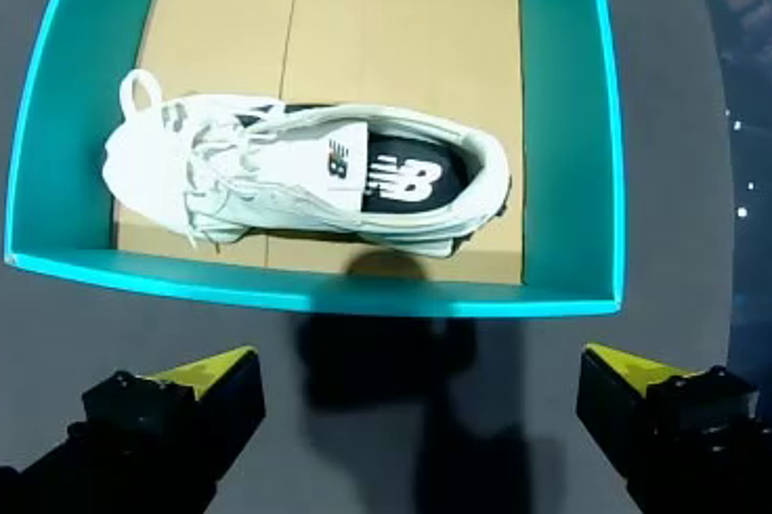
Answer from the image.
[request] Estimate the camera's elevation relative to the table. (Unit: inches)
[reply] The camera is at 14.0 inches.
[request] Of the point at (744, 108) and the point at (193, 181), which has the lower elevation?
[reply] It's the point at (744, 108).
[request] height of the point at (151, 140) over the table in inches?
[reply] Its height is 3.1 inches.
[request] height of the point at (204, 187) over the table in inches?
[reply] Its height is 3.7 inches.
